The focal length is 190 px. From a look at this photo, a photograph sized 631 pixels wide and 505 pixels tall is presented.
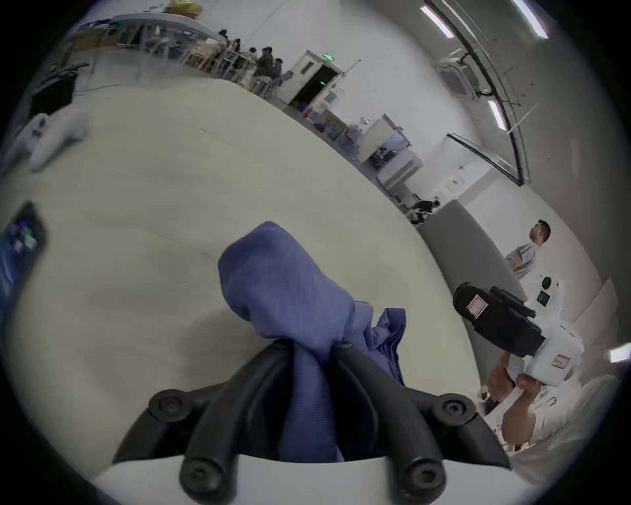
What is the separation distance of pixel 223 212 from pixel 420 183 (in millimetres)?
9268

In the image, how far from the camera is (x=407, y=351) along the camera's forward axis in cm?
32.6

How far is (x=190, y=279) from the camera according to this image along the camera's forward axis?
0.15m

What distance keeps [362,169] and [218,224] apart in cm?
670.0

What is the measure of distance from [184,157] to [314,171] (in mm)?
405

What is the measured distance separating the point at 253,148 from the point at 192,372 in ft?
1.47

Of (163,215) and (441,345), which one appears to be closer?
(163,215)

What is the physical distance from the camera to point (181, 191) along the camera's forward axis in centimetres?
19.4

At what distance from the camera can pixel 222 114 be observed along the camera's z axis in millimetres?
400

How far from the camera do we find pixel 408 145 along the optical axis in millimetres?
6212

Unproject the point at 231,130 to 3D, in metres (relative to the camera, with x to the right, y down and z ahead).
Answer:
(-0.212, -0.313, 0.376)

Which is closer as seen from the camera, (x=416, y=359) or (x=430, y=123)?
(x=416, y=359)

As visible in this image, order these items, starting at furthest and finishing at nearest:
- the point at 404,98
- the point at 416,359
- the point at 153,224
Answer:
the point at 404,98 → the point at 416,359 → the point at 153,224

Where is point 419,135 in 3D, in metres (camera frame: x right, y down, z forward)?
(4.203, -4.766, 5.783)

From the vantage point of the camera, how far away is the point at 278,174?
0.39 metres

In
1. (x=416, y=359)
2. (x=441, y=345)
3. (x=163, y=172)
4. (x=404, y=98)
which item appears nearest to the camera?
(x=163, y=172)

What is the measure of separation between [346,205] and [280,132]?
396 millimetres

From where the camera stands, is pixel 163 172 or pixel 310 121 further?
pixel 310 121

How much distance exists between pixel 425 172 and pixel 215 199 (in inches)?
359.72

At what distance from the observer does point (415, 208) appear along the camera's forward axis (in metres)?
5.06

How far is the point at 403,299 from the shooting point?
45.3cm

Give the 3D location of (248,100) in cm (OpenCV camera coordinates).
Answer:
(-32.3, -73.8, 66.4)

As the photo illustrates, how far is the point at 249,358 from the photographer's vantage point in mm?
153
